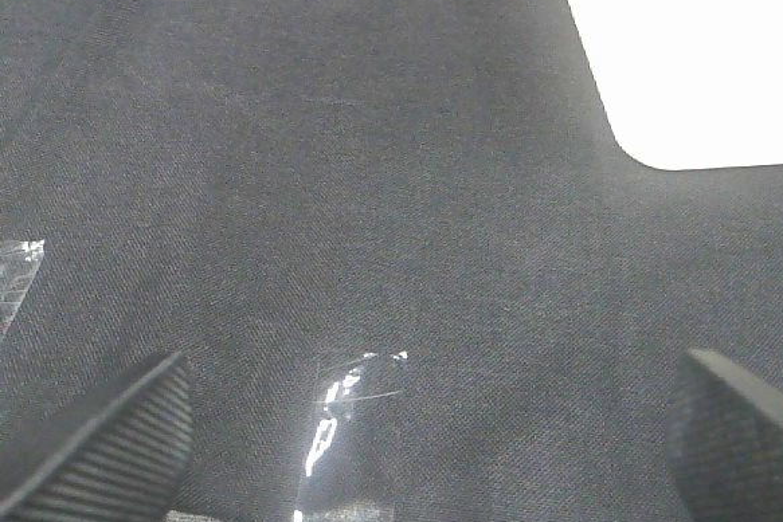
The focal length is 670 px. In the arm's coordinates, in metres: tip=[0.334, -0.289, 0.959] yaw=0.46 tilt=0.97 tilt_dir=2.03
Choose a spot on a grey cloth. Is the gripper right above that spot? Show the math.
Grey cloth: pixel (297, 150)
Going straight down, the gripper lands: below the picture
Gap right in the picture ≈ -0.074 m
Gap up in the picture ≈ 0.235 m
Picture right, in the arm's axes = (cos(yaw), sin(yaw)) = (cos(0.46), sin(0.46)) = (0.896, 0.444)
Picture up, in the arm's axes = (-sin(yaw), cos(yaw)) = (-0.444, 0.896)
Move = gap right × picture right + gap up × picture up = -0.074 × (0.896, 0.444) + 0.235 × (-0.444, 0.896) = (-0.171, 0.178) m
Target = tip + move = (0.334, -0.289) + (-0.171, 0.178) = (0.163, -0.111) m
Distance to move = √((-0.171)² + 0.178²) = 0.247 m
Lined up (within 0.02 m)? 0.247 ≥ 0.02, so no
